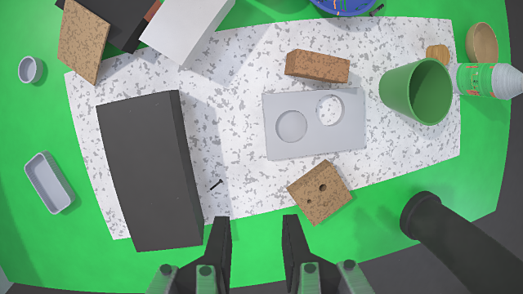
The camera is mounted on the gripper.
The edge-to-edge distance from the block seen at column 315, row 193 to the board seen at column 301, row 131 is 1.1cm.
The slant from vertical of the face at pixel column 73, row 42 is 54°.
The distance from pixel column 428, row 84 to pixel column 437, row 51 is 6.4cm.
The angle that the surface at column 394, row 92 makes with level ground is 81°.
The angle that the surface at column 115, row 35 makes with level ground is 0°.
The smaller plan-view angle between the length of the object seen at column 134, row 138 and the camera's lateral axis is 83°.
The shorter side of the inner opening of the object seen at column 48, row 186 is 4.8cm.
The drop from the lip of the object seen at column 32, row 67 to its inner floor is 1.3cm.
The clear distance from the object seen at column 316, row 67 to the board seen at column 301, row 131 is 0.7cm.
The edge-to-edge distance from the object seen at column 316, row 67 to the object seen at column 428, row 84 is 6.7cm.
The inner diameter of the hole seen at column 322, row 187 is 1.1cm.
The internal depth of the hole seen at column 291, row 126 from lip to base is 0.7cm.
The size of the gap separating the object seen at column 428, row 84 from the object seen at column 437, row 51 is 4.9cm.
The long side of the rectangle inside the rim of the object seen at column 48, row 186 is 8.3cm.
